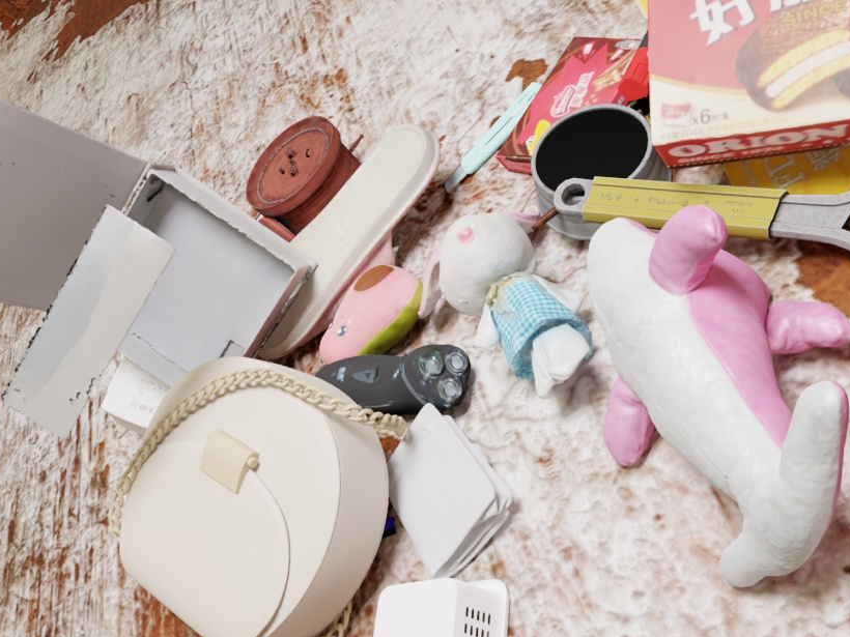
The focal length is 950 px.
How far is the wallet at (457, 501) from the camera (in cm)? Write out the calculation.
Opposite edges: (401, 440), (480, 552)
Actual size parallel to the image plane ≈ 10.0 cm
Size in the image = √((480 - 401)² + (552 - 440)²) = 137 px
Distance = focal length · actual size / size in the image = 950 · 10.0 / 137 = 69.3 cm
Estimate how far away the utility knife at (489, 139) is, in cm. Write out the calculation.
Opposite edges: (541, 85), (446, 190)
Actual size parallel to the image plane ≈ 13.0 cm
Size in the image = √((541 - 446)² + (190 - 85)²) = 142 px
Distance = focal length · actual size / size in the image = 950 · 13.0 / 142 = 87.0 cm
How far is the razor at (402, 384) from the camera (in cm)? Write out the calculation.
Opposite edges: (314, 374), (470, 364)
Actual size parallel to the image plane ≈ 12.4 cm
Size in the image = √((470 - 314)² + (374 - 364)²) = 156 px
Distance = focal length · actual size / size in the image = 950 · 12.4 / 156 = 75.5 cm
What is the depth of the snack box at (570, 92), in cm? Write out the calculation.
Opposite edges: (616, 38), (529, 173)
Actual size parallel to the image plane ≈ 13.7 cm
Size in the image = √((616 - 529)² + (173 - 38)²) = 161 px
Distance = focal length · actual size / size in the image = 950 · 13.7 / 161 = 80.8 cm
